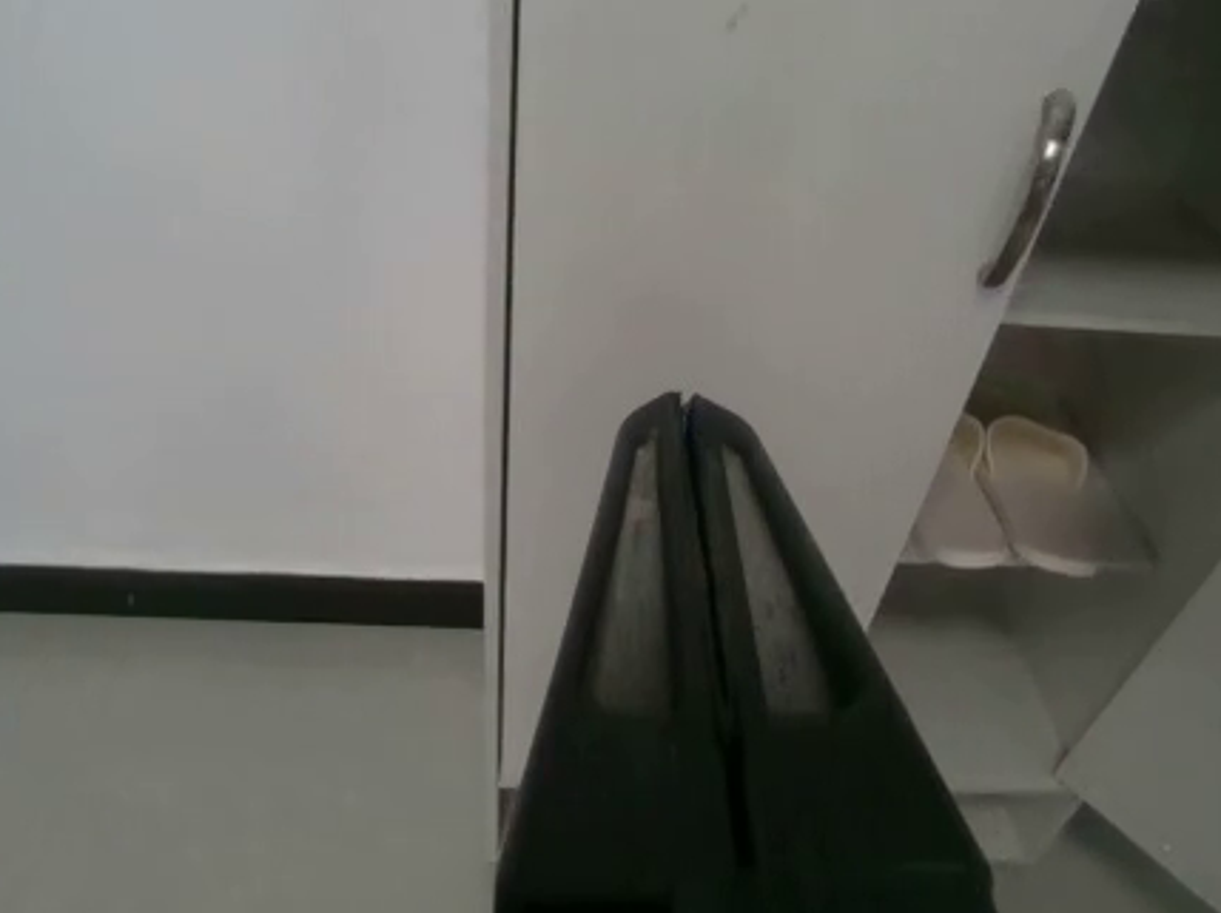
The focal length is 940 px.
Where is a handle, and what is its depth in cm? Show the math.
Position in the image: (1057, 109)
Edges: (997, 285), (1069, 93)
Size in the image = sqrt((1069 - 997)^2 + (285 - 93)^2) = 205 px
Actual size ≈ 8.5 cm
Depth = focal length * actual size / size in the image = 940 * 8.5 / 205 = 39.0 cm
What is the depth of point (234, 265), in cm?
71.8
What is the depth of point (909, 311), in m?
0.44
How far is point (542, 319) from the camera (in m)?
0.42
